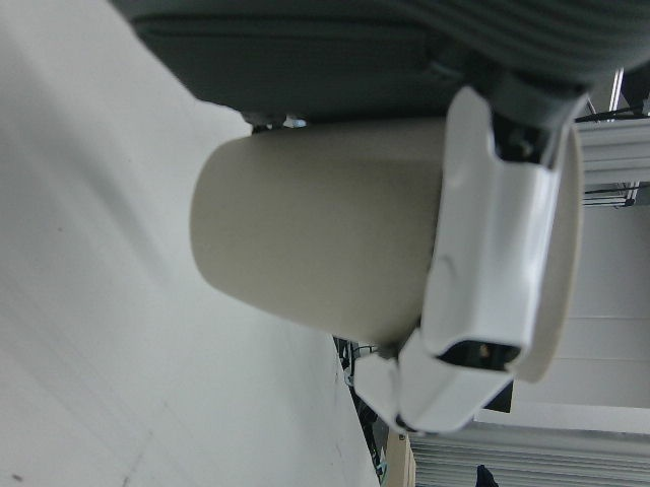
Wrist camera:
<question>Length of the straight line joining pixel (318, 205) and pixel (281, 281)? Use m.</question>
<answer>0.023 m.</answer>
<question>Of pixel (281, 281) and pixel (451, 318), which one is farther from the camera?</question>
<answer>Pixel (281, 281).</answer>
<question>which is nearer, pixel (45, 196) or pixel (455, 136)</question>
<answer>Pixel (455, 136).</answer>
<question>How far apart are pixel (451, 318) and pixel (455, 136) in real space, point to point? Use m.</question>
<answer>0.031 m.</answer>
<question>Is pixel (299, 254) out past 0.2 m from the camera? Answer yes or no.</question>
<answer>No.</answer>
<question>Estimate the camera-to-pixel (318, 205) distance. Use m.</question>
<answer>0.112 m.</answer>
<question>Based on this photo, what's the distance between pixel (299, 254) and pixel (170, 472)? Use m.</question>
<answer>0.355 m.</answer>
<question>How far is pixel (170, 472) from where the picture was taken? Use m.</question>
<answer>0.389 m.</answer>
